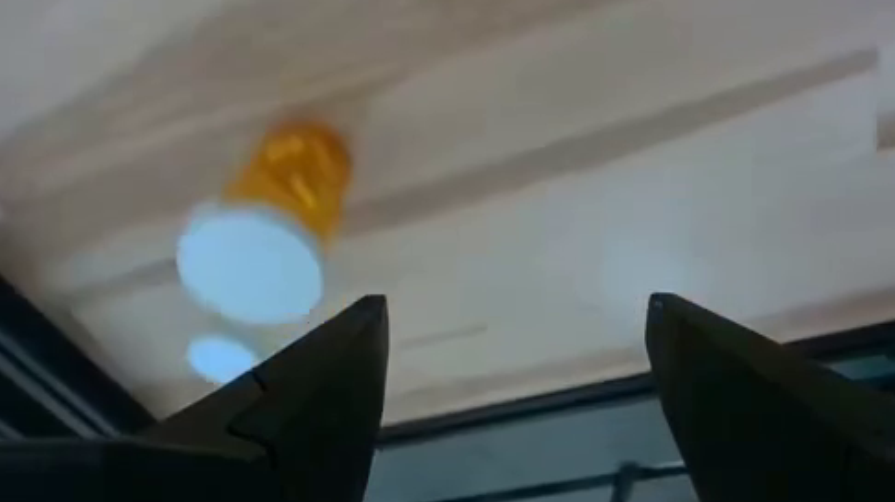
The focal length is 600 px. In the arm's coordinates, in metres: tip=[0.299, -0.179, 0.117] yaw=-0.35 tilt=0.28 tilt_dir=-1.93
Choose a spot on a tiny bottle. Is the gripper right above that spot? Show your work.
Tiny bottle: at (277, 217)
Spot straight below the gripper: (493, 68)
Offset right in the image ~ -0.065 m
Offset up in the image ~ -0.024 m
Image right, in the arm's axes = (cos(yaw), sin(yaw)) = (cos(-0.35), sin(-0.35)) = (0.939, -0.343)
Image up, in the arm's axes = (-sin(yaw), cos(yaw)) = (0.343, 0.939)
Move = offset right * image right + offset up * image up = -0.065 * (0.939, -0.343) + (-0.024) * (0.343, 0.939) = (-0.069, 0.000) m
Goal = tip + move = (0.299, -0.179) + (-0.069, 0.000) = (0.230, -0.179) m
Distance to move = sqrt((-0.069)**2 + 0.000**2) = 0.069 m
Lined up (within 0.02 m)? 0.069 >= 0.02, so no
